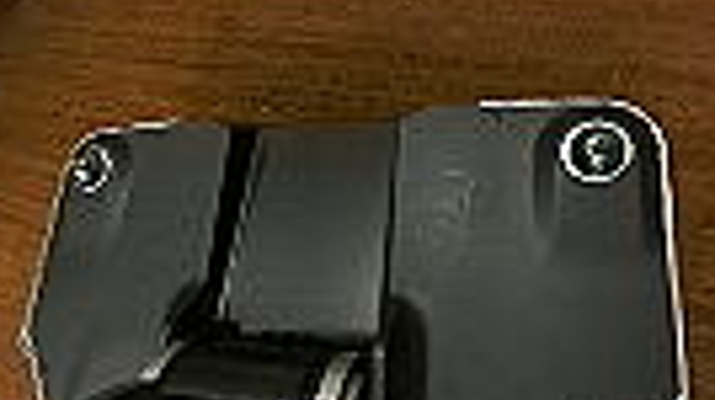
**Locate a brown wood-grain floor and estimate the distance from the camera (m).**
(317, 45), 0.81m

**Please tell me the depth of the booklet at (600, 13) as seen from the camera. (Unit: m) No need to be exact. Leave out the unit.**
not in view

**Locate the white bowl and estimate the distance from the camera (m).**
white bowl not found

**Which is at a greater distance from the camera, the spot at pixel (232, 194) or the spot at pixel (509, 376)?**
spot at pixel (232, 194)

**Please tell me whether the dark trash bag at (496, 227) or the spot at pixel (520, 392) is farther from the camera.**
not visible

